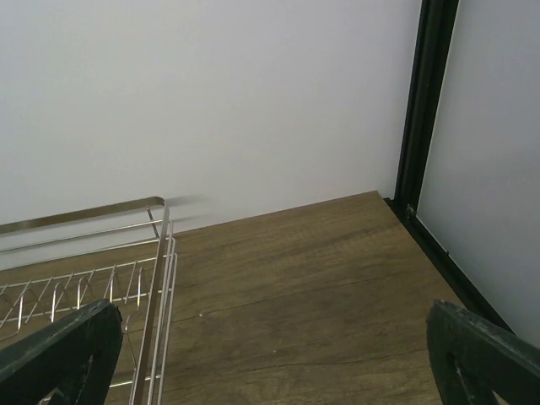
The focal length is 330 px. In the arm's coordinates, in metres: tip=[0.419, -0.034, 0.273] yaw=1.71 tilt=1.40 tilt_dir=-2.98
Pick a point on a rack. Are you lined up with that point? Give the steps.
Rack: pixel (128, 265)
Where the gripper would land if lowered vertically: below the picture
Error right in the picture ~ -0.245 m
Error up in the picture ~ 0.284 m
Picture right, in the arm's axes = (cos(yaw), sin(yaw)) = (cos(1.71), sin(1.71)) = (-0.139, 0.990)
Picture up, in the arm's axes = (-sin(yaw), cos(yaw)) = (-0.990, -0.139)
Move = error right * picture right + error up * picture up = -0.245 * (-0.139, 0.990) + 0.284 * (-0.990, -0.139) = (-0.247, -0.282) m
New position = tip + move = (0.419, -0.034) + (-0.247, -0.282) = (0.172, -0.316) m
Distance to move = sqrt((-0.247)**2 + (-0.282)**2) = 0.375 m
Lined up (within 0.02 m)? 0.375 >= 0.02, so no
